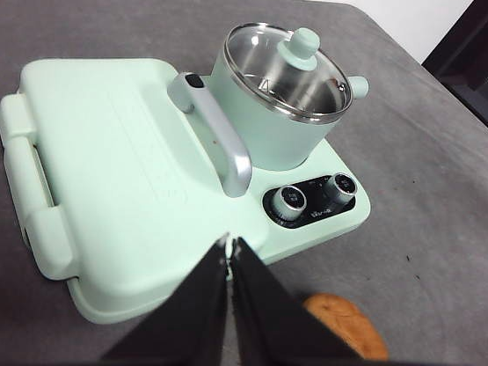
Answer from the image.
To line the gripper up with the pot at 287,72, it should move 2.4 in to the right and 0.1 in up.
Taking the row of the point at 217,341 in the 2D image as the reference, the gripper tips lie above it.
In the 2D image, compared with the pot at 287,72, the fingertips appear lower.
